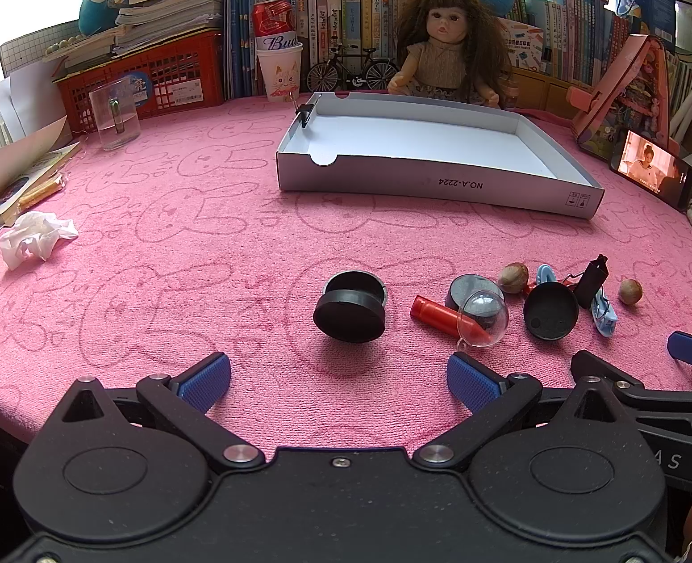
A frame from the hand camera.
distance camera to pixel [324, 422]: 139 millimeters
pixel [572, 283] depth from viewpoint: 187 millimeters
spatial distance pixel [463, 395] to pixel [437, 212]: 164 millimeters
further back: pixel [94, 138] or pixel [437, 212]: pixel [94, 138]
